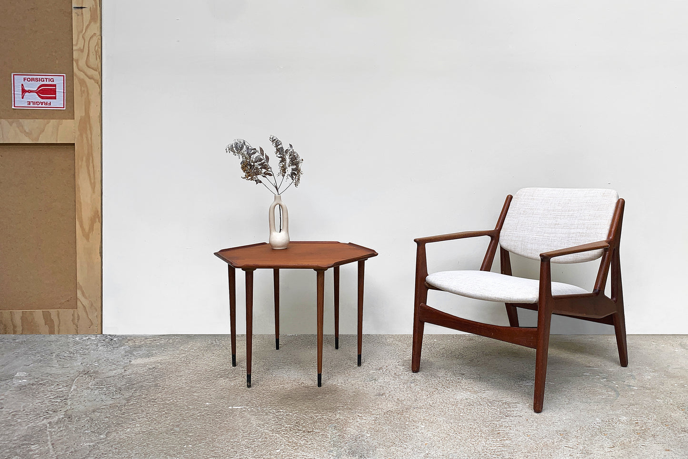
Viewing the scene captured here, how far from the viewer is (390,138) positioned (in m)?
2.84

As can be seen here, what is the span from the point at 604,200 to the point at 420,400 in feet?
4.24

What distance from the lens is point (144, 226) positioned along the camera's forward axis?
9.31 ft

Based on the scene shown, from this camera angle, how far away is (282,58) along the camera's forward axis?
2.80 meters

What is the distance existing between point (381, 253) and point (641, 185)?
5.17 feet

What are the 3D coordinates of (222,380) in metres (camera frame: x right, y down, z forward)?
(-0.56, 0.69, 2.23)

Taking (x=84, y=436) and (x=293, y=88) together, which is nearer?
(x=84, y=436)

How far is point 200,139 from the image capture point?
2816 mm

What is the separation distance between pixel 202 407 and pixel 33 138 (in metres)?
1.88

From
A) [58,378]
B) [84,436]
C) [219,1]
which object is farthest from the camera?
[219,1]

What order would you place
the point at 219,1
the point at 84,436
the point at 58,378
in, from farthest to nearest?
the point at 219,1 → the point at 58,378 → the point at 84,436

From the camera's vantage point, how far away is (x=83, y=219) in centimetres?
279

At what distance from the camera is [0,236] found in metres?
2.79

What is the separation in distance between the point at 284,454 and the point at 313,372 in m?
0.71

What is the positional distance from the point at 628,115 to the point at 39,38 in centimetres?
340

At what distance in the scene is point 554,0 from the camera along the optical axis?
2777 millimetres

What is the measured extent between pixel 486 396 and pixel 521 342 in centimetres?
30

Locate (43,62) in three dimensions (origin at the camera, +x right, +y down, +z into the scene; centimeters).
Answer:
(-171, -95, 274)

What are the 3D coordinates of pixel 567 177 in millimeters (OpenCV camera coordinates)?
(1324, -307, 2863)

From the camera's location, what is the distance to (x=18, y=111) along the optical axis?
9.01 feet

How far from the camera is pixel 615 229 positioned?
2.21 meters

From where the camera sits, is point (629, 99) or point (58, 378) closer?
point (58, 378)

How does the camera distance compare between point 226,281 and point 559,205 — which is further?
point 226,281
